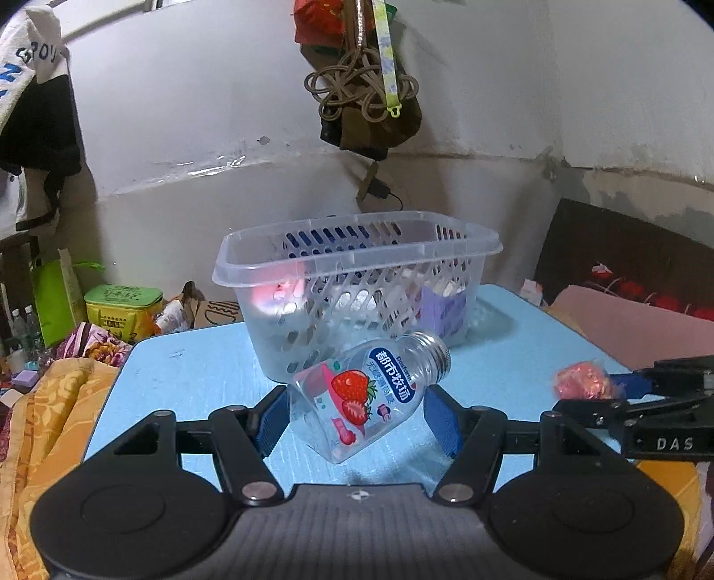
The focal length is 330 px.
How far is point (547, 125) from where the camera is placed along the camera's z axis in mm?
1039

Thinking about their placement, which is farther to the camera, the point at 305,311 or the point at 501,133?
the point at 501,133

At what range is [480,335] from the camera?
388 millimetres

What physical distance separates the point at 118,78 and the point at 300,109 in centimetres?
66.8

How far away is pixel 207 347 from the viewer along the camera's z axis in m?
0.387

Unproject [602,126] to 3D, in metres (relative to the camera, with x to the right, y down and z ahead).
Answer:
(0.935, -0.721, 0.843)

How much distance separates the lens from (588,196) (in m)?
1.022

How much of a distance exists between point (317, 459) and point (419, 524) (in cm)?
20.0

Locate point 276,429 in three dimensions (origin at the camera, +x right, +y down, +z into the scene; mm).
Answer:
(-29, 42, 115)

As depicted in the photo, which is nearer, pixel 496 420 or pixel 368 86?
pixel 496 420

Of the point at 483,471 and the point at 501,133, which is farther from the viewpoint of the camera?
the point at 501,133

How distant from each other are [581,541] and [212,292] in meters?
1.157

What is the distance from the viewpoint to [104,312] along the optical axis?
2.722 ft

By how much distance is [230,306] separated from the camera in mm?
1077

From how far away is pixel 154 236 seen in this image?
93.3 centimetres

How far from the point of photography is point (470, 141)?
3.380 feet

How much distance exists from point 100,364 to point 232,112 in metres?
0.841

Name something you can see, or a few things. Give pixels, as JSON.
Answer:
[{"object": "clear strawberry-label bottle", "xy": [366, 393]}]
